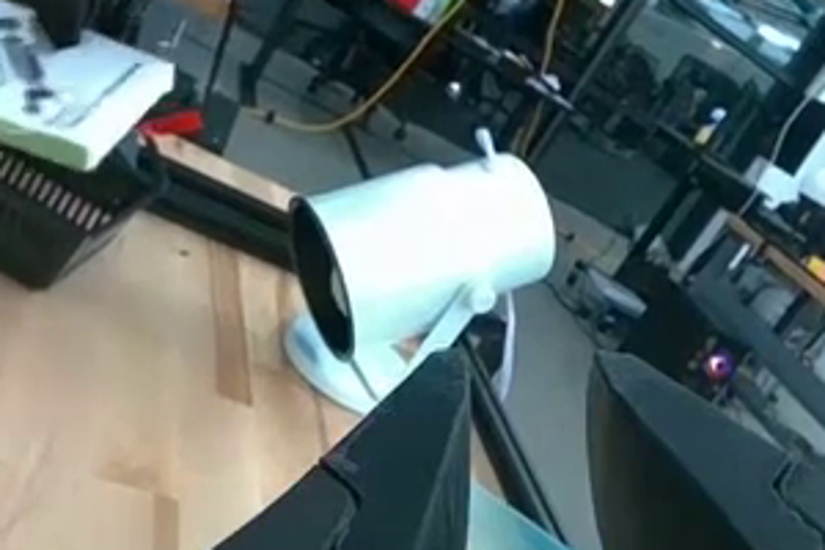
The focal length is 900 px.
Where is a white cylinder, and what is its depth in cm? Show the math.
Location: (430, 232)
Opposite edges: (301, 283), (551, 216)
Apparent span = √((551 - 301)² + (283 - 216)²) = 259 px
True span ≈ 17.3 cm
Distance = focal length · true span / apparent span = 900 · 17.3 / 259 = 60.1 cm
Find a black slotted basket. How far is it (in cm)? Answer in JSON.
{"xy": [34, 213], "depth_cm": 47.9}
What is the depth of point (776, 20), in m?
4.490
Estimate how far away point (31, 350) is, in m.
0.448
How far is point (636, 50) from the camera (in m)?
4.414
